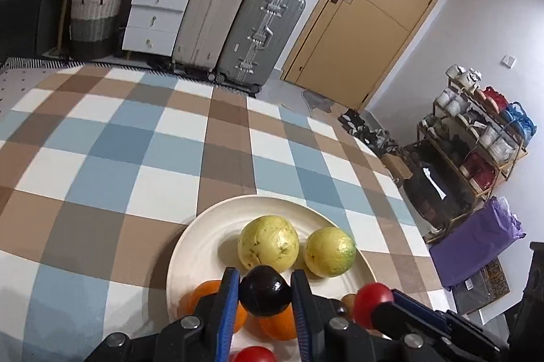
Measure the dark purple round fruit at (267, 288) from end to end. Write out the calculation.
Physical size ≈ 2.5 cm
Edge pixels: (246, 310), (281, 275)
Size in the image = √((281 - 246)² + (310 - 275)²) = 49 px
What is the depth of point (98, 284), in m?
0.150
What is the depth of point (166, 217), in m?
0.214
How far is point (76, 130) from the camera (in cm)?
22.4
